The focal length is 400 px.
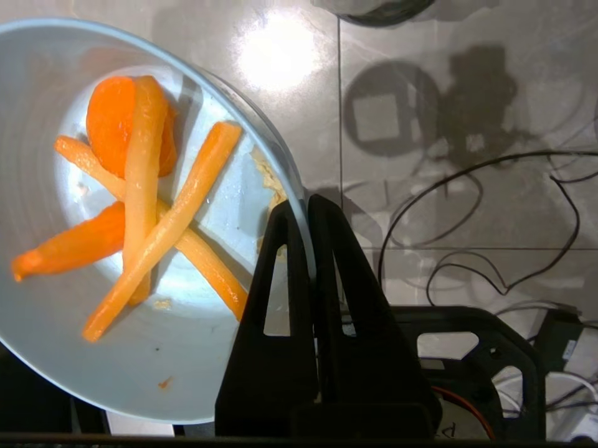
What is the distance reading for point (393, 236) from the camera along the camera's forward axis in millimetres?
728

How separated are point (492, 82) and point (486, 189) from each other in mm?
168

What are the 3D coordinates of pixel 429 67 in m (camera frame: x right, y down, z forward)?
(0.197, -0.238, 0.624)

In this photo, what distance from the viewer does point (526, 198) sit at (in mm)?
679

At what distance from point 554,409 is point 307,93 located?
0.78m

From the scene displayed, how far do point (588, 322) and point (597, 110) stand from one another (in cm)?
37.6

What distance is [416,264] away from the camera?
0.74m

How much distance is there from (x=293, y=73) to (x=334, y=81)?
67 mm

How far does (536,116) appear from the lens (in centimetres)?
63.2

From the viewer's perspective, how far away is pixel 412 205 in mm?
703

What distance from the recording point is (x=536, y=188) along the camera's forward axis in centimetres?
67.2

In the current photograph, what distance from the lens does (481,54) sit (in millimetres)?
609

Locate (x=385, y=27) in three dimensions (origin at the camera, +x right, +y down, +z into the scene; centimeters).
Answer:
(12.9, -29.4, 61.0)

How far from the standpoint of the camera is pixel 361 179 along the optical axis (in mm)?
697
